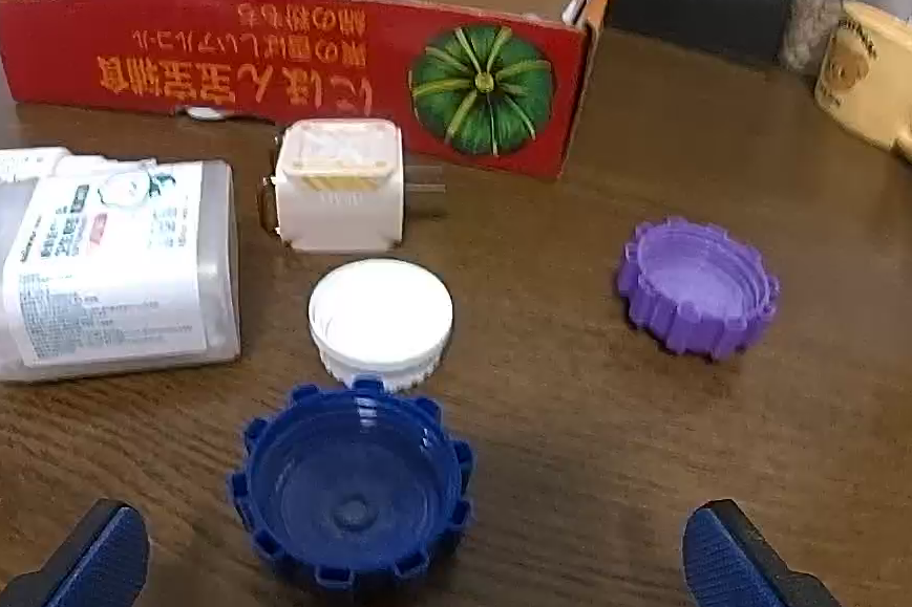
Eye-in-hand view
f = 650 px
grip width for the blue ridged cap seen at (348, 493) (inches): 2.1
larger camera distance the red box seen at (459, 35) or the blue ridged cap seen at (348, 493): red box
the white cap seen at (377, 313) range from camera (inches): 7.1
